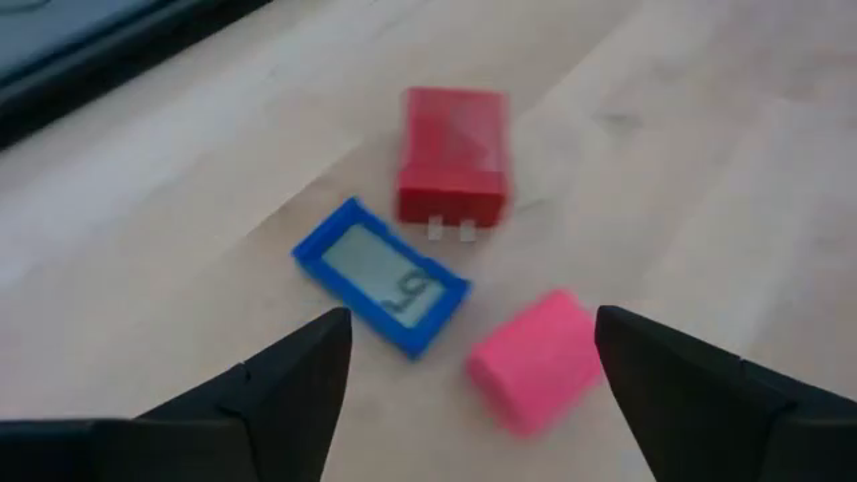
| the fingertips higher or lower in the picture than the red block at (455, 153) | lower |
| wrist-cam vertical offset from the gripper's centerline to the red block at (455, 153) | 31 mm up |
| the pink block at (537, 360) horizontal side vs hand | right |
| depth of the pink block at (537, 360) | 136 mm |
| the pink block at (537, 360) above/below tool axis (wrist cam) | 25 mm down |
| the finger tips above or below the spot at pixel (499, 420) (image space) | above |
